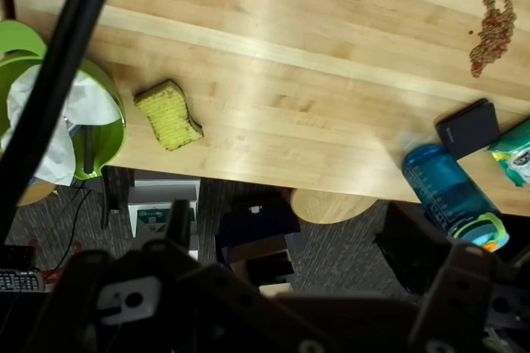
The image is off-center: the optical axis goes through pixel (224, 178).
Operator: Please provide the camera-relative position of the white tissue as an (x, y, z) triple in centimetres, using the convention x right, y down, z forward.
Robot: [-17.5, -9.0, 47.6]
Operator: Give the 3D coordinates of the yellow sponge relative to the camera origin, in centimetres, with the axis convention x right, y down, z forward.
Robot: [-9.2, -11.0, 53.1]
